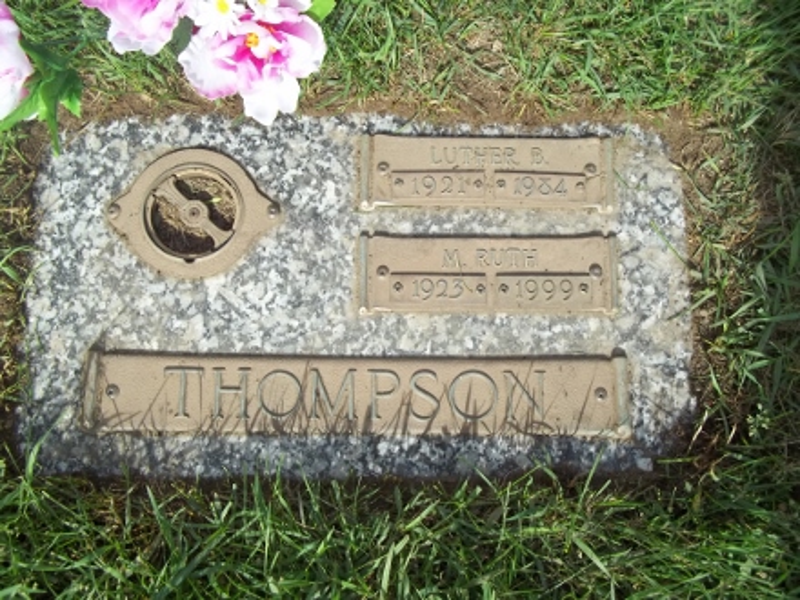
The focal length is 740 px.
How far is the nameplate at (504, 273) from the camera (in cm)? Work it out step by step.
Edges: (361, 275), (616, 273)
Real size ~ 26.8 cm
Apparent size = sqrt((616 - 361)**2 + (275 - 273)**2) = 255 px
Distance from the camera = focal length * real size / apparent size = 740 * 26.8 / 255 = 77.8 cm
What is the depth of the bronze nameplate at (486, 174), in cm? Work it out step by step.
Edges: (358, 172), (614, 174)
Real size ~ 27.6 cm
Apparent size = sqrt((614 - 358)**2 + (174 - 172)**2) = 256 px
Distance from the camera = focal length * real size / apparent size = 740 * 27.6 / 256 = 79.8 cm
